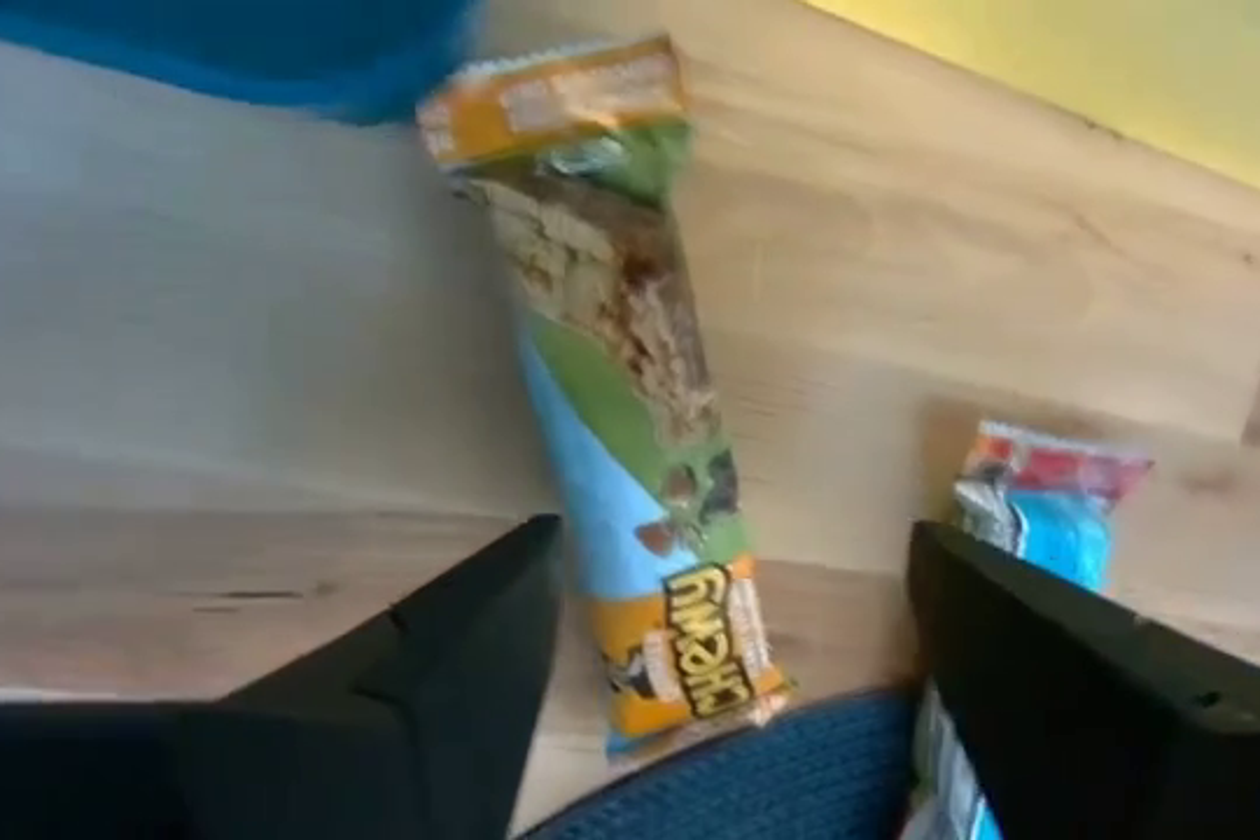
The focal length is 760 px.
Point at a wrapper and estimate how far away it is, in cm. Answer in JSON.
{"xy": [554, 127], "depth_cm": 11.7}
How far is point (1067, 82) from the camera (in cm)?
14.1
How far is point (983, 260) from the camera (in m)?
0.150
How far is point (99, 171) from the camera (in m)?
0.115
